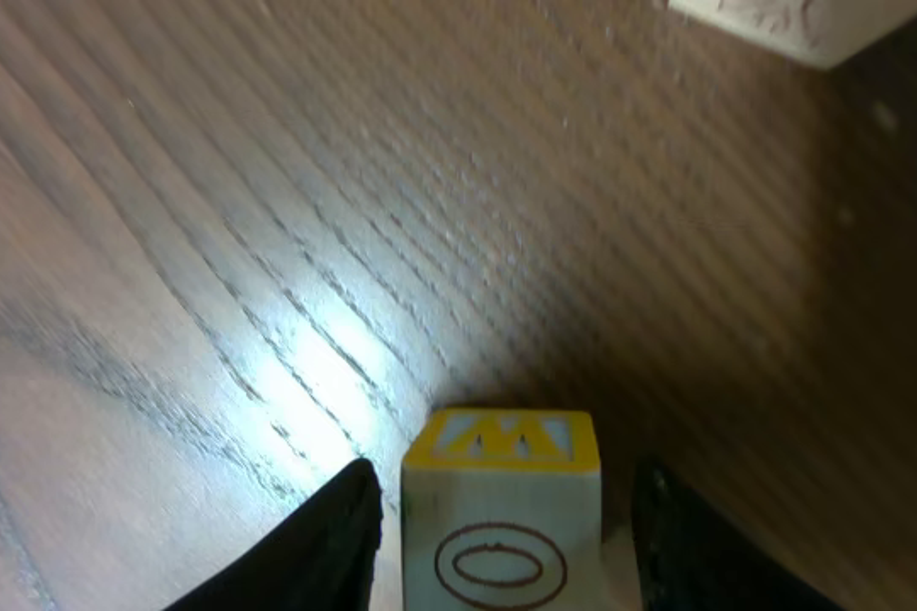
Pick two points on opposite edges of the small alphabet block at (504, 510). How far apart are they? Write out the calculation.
Real size ≈ 2.9 cm
Opposite edges: (403, 510), (600, 510)
Apparent size = 600 − 403 = 197 px
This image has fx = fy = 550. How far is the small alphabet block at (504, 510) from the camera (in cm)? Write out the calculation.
Depth = focal length × real size ÷ apparent size = 550 × 2.9 ÷ 197 = 8.1 cm
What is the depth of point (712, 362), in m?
0.10
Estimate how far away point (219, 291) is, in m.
0.11
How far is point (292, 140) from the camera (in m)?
0.11
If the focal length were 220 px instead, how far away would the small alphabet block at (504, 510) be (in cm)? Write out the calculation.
Depth = focal length × real size ÷ apparent size = 220 × 2.9 ÷ 197 = 3.2 cm
